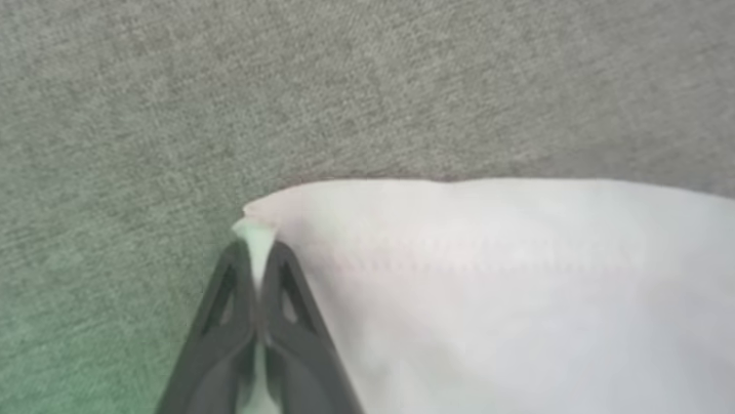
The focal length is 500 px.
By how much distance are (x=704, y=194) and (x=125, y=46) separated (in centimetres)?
13.1

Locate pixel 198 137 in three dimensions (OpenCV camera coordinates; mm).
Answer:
(-38, -15, 109)

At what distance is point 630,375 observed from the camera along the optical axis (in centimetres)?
12.0

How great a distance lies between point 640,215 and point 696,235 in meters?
0.013

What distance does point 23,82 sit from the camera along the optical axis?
0.326ft

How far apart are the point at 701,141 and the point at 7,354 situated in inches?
6.53

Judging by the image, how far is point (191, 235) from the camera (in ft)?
0.357

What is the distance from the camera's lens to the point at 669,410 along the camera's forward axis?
0.397 feet

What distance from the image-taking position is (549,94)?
0.410ft

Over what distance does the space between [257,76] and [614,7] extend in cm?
8.5

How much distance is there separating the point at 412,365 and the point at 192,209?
0.057 meters

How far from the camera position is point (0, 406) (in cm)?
10.0

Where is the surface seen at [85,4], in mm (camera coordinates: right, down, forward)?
(-63, -46, 103)

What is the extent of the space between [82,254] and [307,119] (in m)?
0.059

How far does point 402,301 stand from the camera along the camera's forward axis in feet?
0.361

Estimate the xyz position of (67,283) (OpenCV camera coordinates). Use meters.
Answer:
(-0.066, 0.017, 0.103)

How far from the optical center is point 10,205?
0.099 metres

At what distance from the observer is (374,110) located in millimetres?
118
